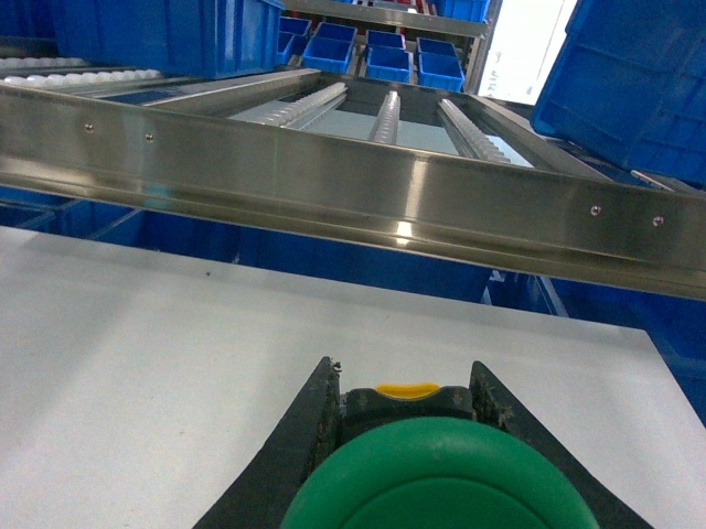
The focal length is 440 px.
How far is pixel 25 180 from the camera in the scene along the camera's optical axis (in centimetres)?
43.1

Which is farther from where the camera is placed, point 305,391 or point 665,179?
point 665,179

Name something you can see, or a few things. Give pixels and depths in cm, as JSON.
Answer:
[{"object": "green button", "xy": [441, 485], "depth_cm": 6.1}]

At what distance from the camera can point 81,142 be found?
1.326ft

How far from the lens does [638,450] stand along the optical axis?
385 millimetres

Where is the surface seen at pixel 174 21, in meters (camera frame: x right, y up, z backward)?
(-0.332, 0.458, -0.795)

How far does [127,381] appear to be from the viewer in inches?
14.56

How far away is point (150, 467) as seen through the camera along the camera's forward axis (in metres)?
0.315

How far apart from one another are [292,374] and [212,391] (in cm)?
6.9

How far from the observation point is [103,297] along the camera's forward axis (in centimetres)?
44.3

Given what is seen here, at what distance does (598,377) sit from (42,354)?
0.516 m

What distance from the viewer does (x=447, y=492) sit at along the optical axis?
2.39 inches

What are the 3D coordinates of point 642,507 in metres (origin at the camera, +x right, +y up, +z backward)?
(0.217, -0.178, -0.344)

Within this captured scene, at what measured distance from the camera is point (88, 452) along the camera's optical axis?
0.319 m

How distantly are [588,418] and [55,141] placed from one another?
1.797ft

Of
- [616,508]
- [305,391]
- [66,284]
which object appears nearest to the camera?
[616,508]

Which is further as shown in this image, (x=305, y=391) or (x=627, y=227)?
(x=627, y=227)

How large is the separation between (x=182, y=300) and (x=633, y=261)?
1.454ft
